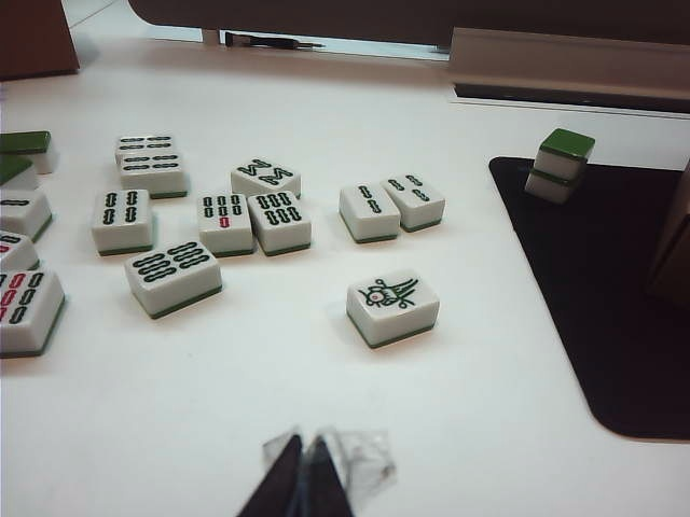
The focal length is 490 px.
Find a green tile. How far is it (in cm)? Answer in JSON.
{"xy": [564, 142], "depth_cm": 38.4}
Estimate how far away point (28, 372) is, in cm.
24.1
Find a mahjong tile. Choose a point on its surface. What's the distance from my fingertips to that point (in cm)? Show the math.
Where the fingertips would meet: pixel (306, 455), depth ≈ 9.5 cm
Mahjong tile: pixel (174, 277), depth ≈ 26.9 cm
Ahead = object depth − fingertip depth = 26.9 − 9.5 = 17.4 cm
Right of the fingertips ≈ -9.0 cm
Down from the fingertips ≈ -2.8 cm
Total distance = √(ahead² + right² + down²) = √(17.4² + (-9.0)² + (-2.8)²) = 19.8 cm
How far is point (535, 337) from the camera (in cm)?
28.3
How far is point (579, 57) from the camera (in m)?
0.646
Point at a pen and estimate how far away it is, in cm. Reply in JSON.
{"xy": [233, 40], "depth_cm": 67.9}
